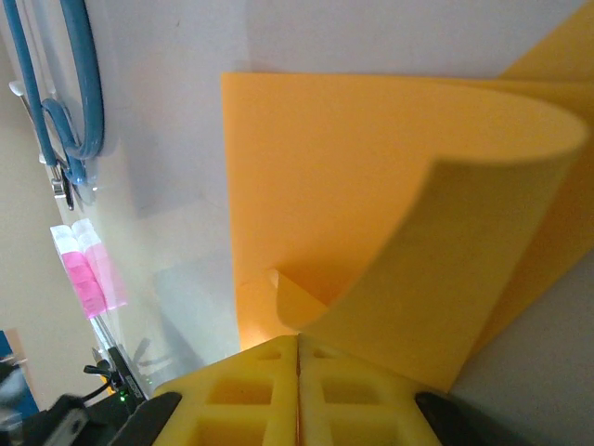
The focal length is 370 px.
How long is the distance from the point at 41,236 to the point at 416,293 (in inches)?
26.93

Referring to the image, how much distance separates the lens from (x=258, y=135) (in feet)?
0.279

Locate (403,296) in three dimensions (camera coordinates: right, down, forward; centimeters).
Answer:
(1.9, 1.3, 6.5)

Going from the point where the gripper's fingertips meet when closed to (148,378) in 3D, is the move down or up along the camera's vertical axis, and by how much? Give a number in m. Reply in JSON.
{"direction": "down", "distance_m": 0.115}

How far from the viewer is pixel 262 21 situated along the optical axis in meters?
0.074

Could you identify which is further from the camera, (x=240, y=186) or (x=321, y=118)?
(x=240, y=186)

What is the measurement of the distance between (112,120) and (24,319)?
0.603 metres

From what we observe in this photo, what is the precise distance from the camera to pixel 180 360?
0.220 metres

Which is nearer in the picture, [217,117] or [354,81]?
[354,81]

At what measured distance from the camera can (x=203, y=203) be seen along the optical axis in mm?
123

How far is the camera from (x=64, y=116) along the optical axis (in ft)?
0.876

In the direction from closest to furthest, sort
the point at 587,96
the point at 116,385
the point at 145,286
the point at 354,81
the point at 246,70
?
the point at 587,96 < the point at 354,81 < the point at 246,70 < the point at 145,286 < the point at 116,385

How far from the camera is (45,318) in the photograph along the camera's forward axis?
2.079 ft

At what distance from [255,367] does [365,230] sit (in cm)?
3.5

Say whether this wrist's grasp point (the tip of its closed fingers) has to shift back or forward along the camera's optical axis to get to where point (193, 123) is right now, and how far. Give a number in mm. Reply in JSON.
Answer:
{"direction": "forward", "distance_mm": 18}

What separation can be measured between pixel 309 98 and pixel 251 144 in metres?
0.023

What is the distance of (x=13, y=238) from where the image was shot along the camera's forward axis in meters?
0.566

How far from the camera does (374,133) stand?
60 millimetres

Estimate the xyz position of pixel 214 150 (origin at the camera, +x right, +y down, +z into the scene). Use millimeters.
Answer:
(-23, -21, 106)

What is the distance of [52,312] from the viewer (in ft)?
2.091

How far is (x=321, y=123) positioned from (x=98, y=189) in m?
0.244

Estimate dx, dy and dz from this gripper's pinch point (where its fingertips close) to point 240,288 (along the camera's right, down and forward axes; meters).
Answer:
(-0.018, -0.014, 0.017)

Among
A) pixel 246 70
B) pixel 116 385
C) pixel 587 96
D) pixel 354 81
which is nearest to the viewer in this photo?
pixel 587 96

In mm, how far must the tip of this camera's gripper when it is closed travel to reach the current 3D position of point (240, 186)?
46

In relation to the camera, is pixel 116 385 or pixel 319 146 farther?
pixel 116 385

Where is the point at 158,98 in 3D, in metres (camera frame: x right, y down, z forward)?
(-0.048, -0.044, 0.128)

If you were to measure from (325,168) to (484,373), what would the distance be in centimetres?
4.5
